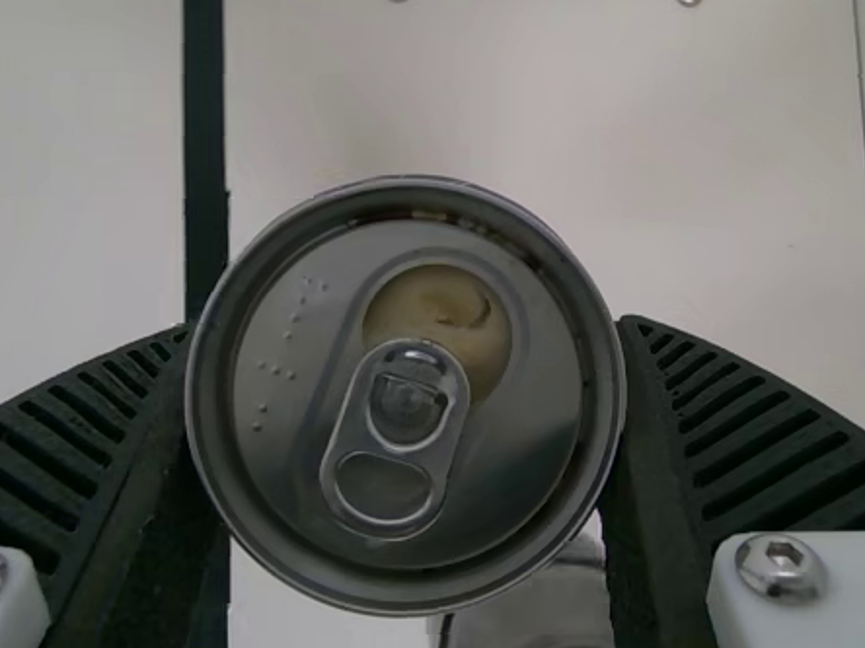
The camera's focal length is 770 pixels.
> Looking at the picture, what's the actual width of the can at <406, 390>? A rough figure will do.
Approx. 53 mm
